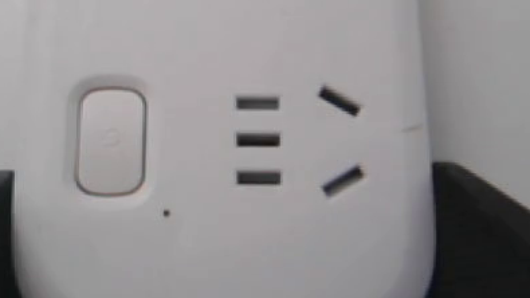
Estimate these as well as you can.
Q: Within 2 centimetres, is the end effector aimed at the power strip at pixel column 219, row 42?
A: No.
